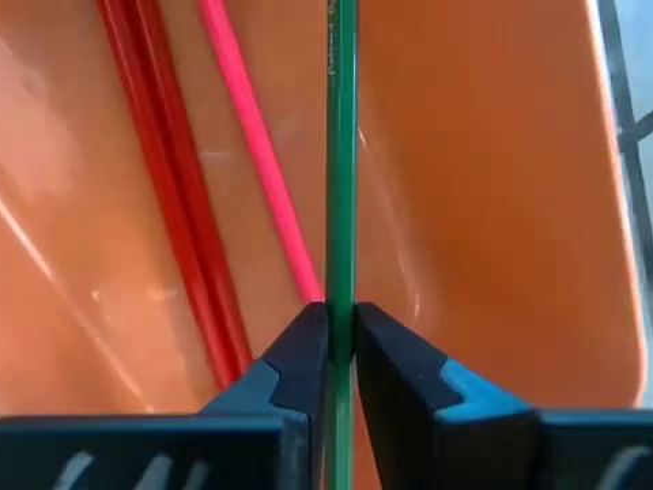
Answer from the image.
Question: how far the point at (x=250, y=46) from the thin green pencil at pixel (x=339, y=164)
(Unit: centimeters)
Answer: It's about 7 cm.

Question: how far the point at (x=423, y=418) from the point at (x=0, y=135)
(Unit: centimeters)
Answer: It's about 13 cm.

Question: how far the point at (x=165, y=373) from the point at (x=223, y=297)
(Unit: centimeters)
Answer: It's about 3 cm.

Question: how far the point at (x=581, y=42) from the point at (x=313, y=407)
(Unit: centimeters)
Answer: It's about 11 cm.

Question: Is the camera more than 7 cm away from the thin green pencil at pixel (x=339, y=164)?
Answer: yes

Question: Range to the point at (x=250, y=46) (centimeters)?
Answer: The point at (x=250, y=46) sits about 14 cm away.

